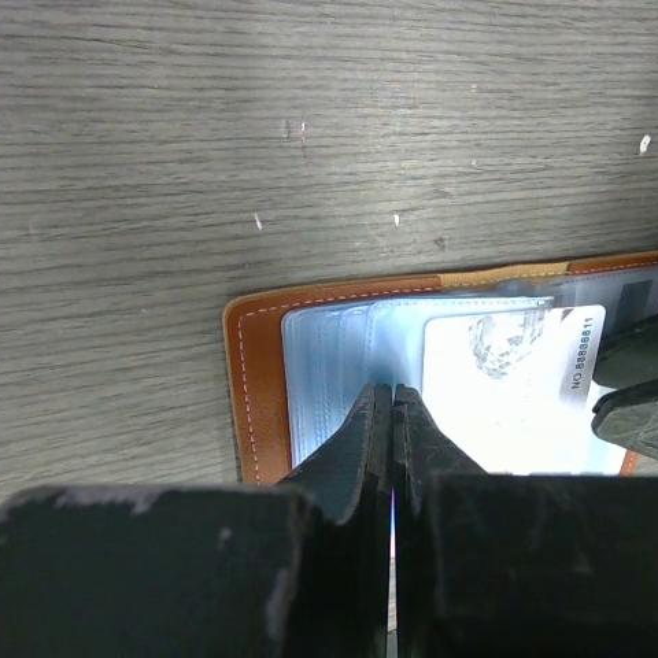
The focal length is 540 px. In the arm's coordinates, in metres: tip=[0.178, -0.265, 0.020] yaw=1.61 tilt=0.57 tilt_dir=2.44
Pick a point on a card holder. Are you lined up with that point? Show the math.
Card holder: at (254, 391)
Spot straight below the gripper: (377, 381)
Error right in the image ~ -0.036 m
Error up in the image ~ 0.007 m
Image right, in the arm's axes = (cos(yaw), sin(yaw)) = (cos(1.61), sin(1.61)) = (-0.039, 0.999)
Image up, in the arm's axes = (-sin(yaw), cos(yaw)) = (-0.999, -0.039)
Move = error right * image right + error up * image up = -0.036 * (-0.039, 0.999) + 0.007 * (-0.999, -0.039) = (-0.006, -0.036) m
Goal = tip + move = (0.178, -0.265) + (-0.006, -0.036) = (0.172, -0.301) m
Distance to move = sqrt((-0.006)**2 + (-0.036)**2) = 0.036 m
Lined up (within 0.02 m)? 0.036 >= 0.02, so no
